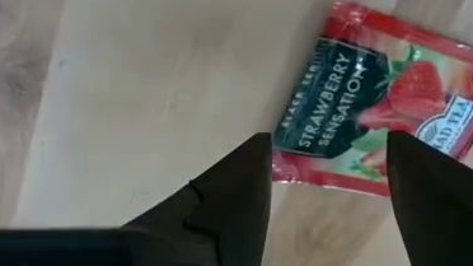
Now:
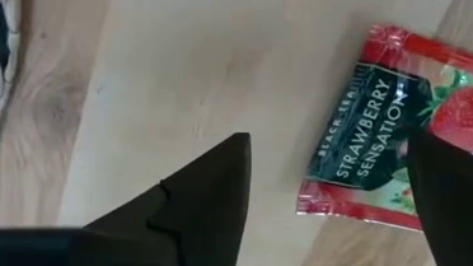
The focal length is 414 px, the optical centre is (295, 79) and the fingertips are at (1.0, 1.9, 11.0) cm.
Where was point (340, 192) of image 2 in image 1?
[302, 161]
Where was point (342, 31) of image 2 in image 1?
[306, 8]
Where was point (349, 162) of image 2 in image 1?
[310, 132]
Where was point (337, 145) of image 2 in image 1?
[300, 117]
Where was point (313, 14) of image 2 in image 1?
out of view
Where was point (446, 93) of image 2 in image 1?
[402, 67]
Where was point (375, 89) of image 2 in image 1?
[336, 63]
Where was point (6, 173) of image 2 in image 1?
out of view
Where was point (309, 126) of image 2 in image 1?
[273, 98]
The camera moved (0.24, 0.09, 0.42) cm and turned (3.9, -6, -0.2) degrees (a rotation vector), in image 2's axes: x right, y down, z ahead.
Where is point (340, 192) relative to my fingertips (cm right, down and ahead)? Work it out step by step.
Same point in image 1: (302, 161)
Lens distortion: small
Corrected for the turn = (302, 161) rotated by (-3.9, 6, 0.2) degrees = (346, 192)
Disparity in x = 346 - 340 = 6 px, too small to triangulate
Estimated depth ≈ 13.8 cm
Right of the camera = (x - centre x) * depth / focal length = (340 - 295) * 13.8 / 414 = 1.5 cm
Down from the camera = (y - centre y) * depth / focal length = (192 - 79) * 13.8 / 414 = 3.8 cm
Offset = (right, down, depth) - fingertips = (1.5, 3.8, 13.8) - (1.0, 1.9, 11.0) = (0.5, 1.9, 2.8) cm
Would the fingertips close on that exact spot? no
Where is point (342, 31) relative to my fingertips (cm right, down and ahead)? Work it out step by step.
Same point in image 1: (306, 8)
Lens distortion: small
Corrected for the turn = (306, 8) rotated by (-3.9, 6, 0.2) degrees = (350, 36)
Disparity in x = 350 - 342 = 8 px, too small to triangulate
Estimated depth ≈ 11.5 cm
Right of the camera = (x - centre x) * depth / focal length = (342 - 295) * 11.5 / 414 = 1.3 cm
Down from the camera = (y - centre y) * depth / focal length = (31 - 79) * 11.5 / 414 = -1.3 cm
Offset = (right, down, depth) - fingertips = (1.3, -1.3, 11.5) - (1.0, 1.9, 11.0) = (0.3, -3.2, 0.5) cm
Would the fingertips close on that exact spot? no
